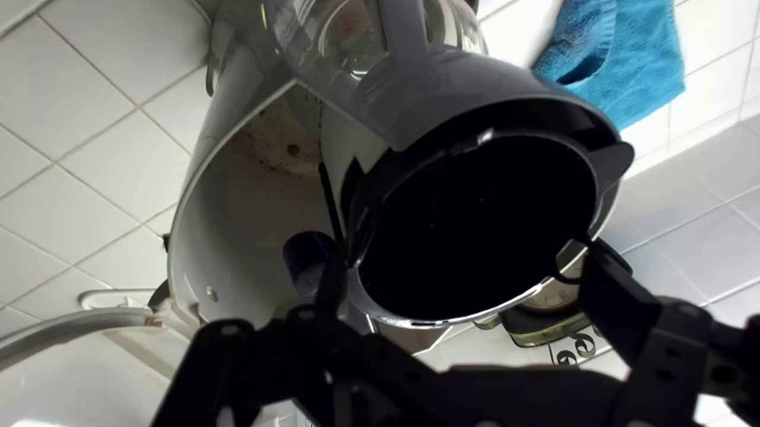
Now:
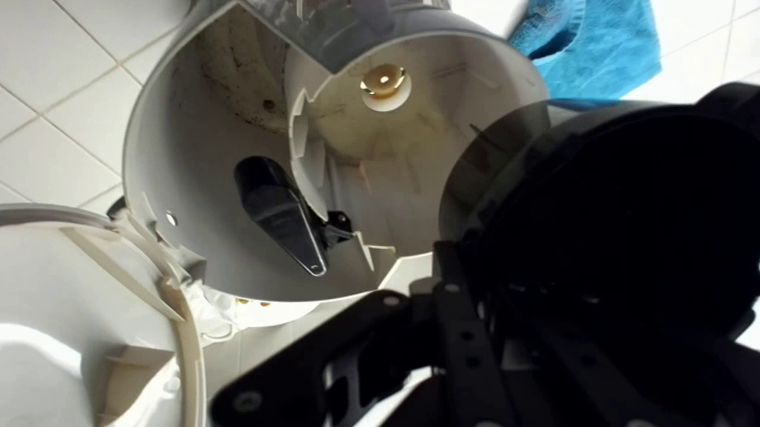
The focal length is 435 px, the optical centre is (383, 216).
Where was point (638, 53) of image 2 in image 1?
[662, 73]
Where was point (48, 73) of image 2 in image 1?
[65, 120]
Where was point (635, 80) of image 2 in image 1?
[658, 100]
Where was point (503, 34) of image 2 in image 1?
[526, 60]
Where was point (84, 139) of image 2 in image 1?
[100, 184]
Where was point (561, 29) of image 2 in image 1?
[588, 55]
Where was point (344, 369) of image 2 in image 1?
on the gripper
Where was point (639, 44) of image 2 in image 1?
[663, 65]
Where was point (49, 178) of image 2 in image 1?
[64, 226]
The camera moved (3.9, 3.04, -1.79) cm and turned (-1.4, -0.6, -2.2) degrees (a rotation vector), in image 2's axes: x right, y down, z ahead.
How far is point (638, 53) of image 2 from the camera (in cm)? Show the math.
Same point in image 1: (662, 73)
Lens distortion: small
Without the rotation = (662, 73) rotated by (1.4, 0.6, 2.2) degrees = (676, 71)
Shift in x = 676 - 638 = 38 px
Pixels from centre = 676 - 383 = 293 px
Depth = (focal length * move right - pixels from centre * move ahead) / shift = (435 * 3.9 - 293 * (-1.79)) / 38 = (1696.5 - (-524.47)) / 38 = 2220.97 / 38 = 58.4 cm
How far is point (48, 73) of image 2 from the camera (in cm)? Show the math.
Same point in image 1: (65, 120)
Lens distortion: small
Without the rotation = (65, 120) rotated by (1.4, 0.6, 2.2) degrees = (74, 97)
Shift in x = 74 - 48 = 26 px
Pixels from centre = 74 - 383 = -309 px
Depth = (focal length * move right - pixels from centre * move ahead) / shift = (435 * 3.9 - (-309) * (-1.79)) / 26 = (1696.5 - 553.11) / 26 = 1143.39 / 26 = 44.0 cm
